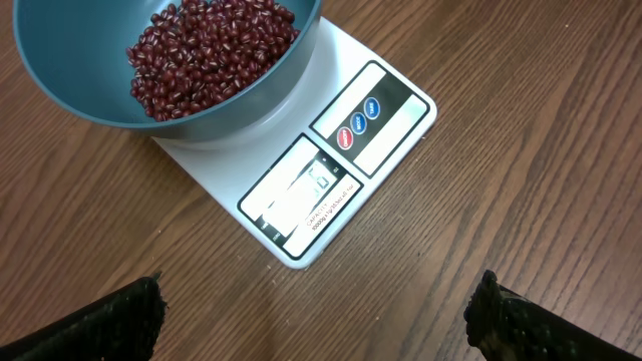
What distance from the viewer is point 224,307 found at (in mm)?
223

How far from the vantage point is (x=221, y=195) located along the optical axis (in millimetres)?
221

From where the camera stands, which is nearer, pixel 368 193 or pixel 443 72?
pixel 368 193

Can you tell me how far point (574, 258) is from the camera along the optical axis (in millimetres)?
210

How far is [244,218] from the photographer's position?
0.217 meters

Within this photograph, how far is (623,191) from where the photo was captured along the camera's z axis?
0.216 meters

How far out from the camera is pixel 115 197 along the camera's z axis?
25.1 centimetres

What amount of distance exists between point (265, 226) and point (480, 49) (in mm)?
210

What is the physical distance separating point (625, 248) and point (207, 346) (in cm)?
28.2

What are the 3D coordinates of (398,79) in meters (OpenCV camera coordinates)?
(0.054, -0.072, 0.230)

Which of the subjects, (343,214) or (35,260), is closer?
(343,214)

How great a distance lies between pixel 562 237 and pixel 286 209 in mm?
183

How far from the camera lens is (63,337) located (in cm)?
6.2

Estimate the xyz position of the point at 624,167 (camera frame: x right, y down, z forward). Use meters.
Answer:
(0.206, -0.009, 0.220)

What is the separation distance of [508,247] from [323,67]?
0.176m

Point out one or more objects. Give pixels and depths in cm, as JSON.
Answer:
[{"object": "wooden table", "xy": [562, 150], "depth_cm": 22.6}, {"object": "flat white square scale", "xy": [300, 205], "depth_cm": 21.7}]

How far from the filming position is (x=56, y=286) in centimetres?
23.8

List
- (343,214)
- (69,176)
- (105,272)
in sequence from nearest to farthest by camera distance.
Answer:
(343,214) → (105,272) → (69,176)
